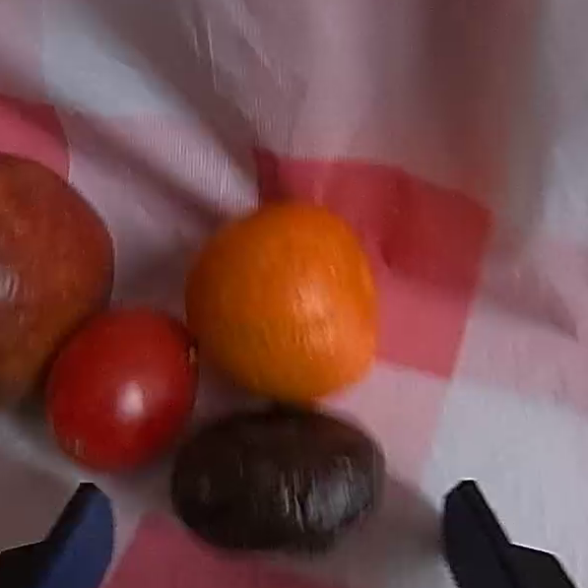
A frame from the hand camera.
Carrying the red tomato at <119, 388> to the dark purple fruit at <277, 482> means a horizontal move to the right in the frame.
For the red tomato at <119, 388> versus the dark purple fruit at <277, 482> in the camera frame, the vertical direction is up.
